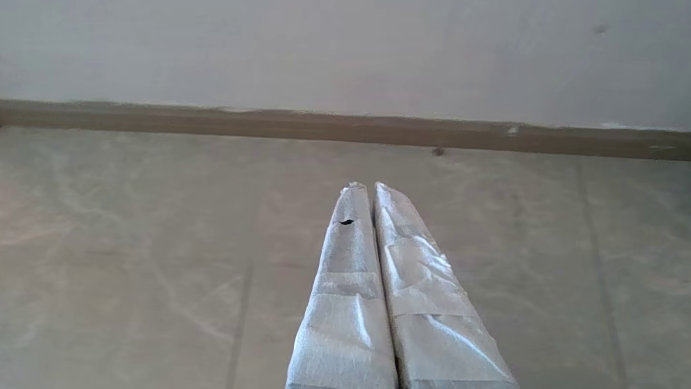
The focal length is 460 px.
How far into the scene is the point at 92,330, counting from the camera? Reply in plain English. The camera sees the point at 92,330 at a depth of 719 millimeters.
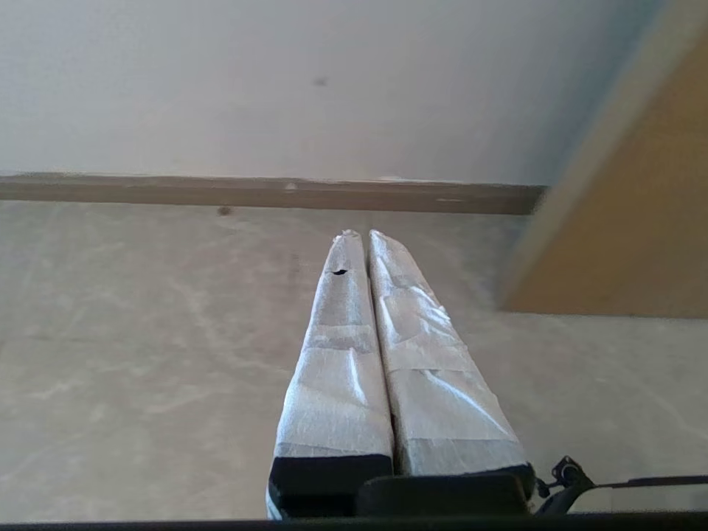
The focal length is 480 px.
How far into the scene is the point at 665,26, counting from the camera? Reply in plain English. The camera sees the point at 665,26 at a depth of 398 millimeters.
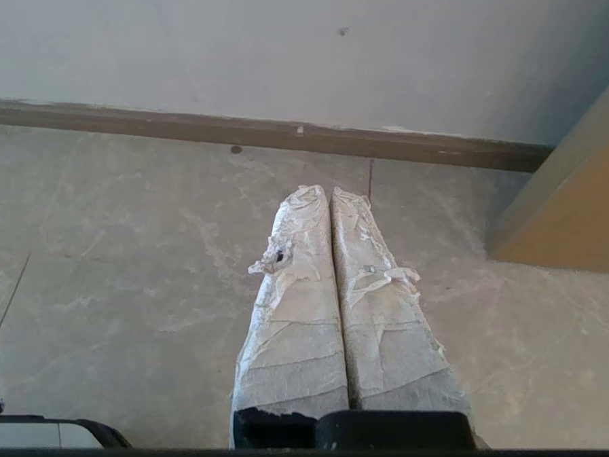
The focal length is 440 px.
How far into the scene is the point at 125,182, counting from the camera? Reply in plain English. The camera sees the point at 125,182 at a depth of 847 millimeters.
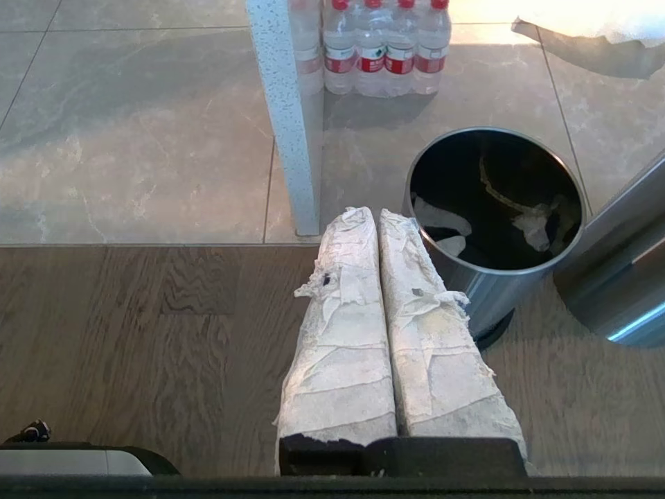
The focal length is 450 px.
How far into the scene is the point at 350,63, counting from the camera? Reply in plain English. The camera sees the point at 350,63 at a depth of 916 millimeters.
